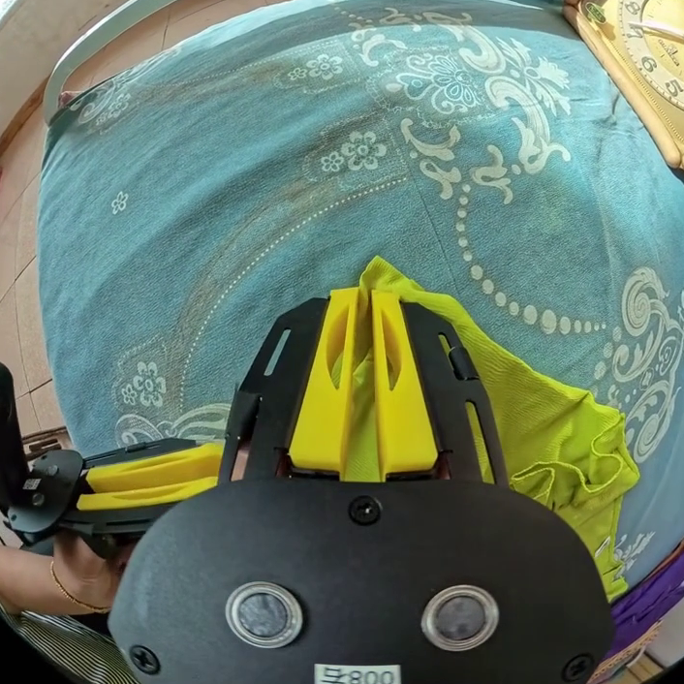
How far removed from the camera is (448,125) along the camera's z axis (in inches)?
8.64

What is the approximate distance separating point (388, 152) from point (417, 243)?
0.10m

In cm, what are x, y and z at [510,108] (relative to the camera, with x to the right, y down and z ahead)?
(20.5, -28.1, 20.9)

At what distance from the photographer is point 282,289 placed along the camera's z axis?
241 millimetres

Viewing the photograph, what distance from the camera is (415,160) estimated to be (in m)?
0.23

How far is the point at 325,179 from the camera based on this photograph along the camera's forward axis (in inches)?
9.14

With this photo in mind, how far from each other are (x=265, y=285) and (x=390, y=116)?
22.2 cm

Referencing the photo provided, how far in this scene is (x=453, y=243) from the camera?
234 millimetres

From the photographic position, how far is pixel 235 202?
0.23m

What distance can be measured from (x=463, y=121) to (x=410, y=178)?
108 millimetres

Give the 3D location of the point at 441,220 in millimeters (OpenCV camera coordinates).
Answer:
(96, -116, 233)

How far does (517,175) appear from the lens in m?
0.22

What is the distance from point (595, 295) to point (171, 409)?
486 mm

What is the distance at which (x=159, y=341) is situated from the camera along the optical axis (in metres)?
0.24

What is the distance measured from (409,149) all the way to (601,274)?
0.897 feet

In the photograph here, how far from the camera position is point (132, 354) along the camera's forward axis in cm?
24.6

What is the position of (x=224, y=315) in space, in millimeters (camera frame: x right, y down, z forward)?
(-111, -23, 244)

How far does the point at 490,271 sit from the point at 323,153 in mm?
207
